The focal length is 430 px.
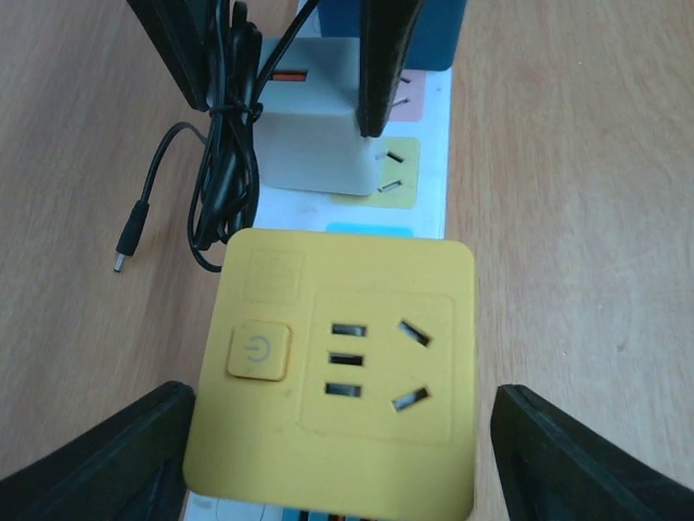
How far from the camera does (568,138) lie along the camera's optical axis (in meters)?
0.20

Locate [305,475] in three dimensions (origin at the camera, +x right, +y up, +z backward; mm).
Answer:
(-7, -43, -83)

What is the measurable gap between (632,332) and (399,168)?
0.380 ft

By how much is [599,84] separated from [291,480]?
23.4cm

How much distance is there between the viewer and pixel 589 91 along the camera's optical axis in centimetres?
21.4

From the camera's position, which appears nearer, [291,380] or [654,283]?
[291,380]

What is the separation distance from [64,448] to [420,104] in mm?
171

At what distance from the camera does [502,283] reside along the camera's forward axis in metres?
0.18

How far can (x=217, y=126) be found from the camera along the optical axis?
112 millimetres

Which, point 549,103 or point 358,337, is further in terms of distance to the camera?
point 549,103

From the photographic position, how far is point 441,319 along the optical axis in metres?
0.09

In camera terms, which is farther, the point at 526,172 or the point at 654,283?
the point at 526,172

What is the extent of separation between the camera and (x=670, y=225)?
0.18 meters

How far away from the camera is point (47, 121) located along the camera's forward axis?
0.788 ft

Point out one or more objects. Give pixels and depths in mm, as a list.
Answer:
- yellow cube socket (337,363): 90 mm

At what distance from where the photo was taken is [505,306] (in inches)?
7.05

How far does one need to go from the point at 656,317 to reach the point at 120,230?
0.804 ft

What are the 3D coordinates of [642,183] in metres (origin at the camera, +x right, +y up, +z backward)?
(0.138, 0.034, -0.193)
